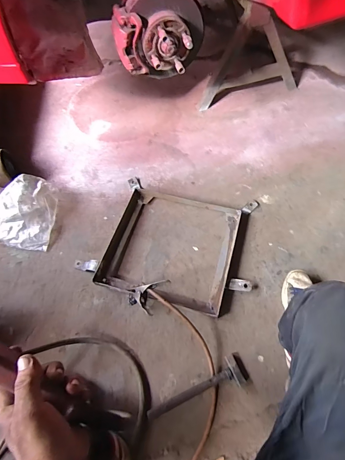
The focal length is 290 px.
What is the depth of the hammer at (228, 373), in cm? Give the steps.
Edges: (149, 420), (240, 357)
Actual span across the view ~ 28.7 cm
Span in pixels = sqrt((240 - 149)**2 + (420 - 357)**2) = 111 px
Depth = focal length * actual span / span in pixels = 290 * 28.7 / 111 = 75.0 cm
